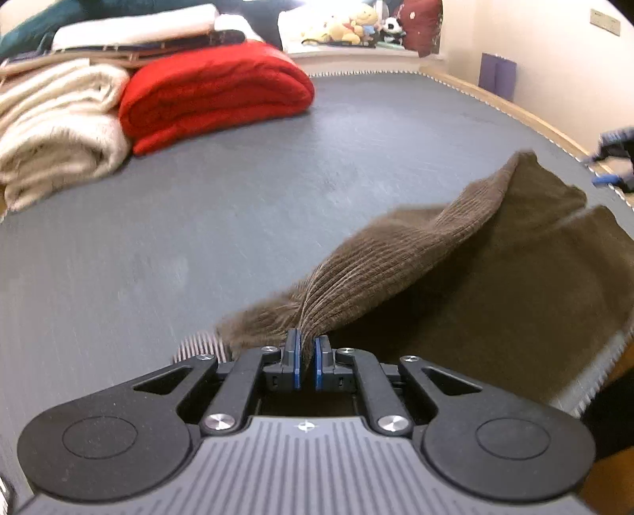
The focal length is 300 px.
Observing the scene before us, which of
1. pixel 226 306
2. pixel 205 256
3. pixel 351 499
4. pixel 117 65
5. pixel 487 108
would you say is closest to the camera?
pixel 351 499

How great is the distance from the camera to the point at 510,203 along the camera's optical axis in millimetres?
430

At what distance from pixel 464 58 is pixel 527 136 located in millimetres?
908

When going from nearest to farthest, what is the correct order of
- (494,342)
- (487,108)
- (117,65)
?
(494,342) → (117,65) → (487,108)

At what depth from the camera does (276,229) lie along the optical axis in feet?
1.511

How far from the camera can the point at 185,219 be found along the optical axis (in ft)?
1.622

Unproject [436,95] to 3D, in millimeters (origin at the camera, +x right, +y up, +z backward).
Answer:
(544, 717, -1007)

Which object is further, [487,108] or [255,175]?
[487,108]

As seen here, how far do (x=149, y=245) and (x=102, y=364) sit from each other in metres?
0.223

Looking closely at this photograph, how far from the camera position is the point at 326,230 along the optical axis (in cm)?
45.3

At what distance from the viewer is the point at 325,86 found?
41.97 inches

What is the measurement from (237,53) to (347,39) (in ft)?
3.030

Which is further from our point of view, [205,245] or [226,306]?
[205,245]

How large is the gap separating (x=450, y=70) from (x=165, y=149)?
1605mm

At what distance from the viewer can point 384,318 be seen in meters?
0.292

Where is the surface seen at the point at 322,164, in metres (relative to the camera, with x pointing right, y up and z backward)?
(0.030, 0.211, -0.598)

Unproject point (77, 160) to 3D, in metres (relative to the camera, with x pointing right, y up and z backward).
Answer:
(-0.672, 0.302, -0.616)

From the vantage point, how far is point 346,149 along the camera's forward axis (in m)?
0.651

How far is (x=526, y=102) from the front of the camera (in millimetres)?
1044

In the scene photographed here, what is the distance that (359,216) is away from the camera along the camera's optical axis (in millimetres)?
474

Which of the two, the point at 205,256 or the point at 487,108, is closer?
the point at 205,256

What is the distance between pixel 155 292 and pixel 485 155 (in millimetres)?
800

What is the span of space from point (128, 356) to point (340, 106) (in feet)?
3.034
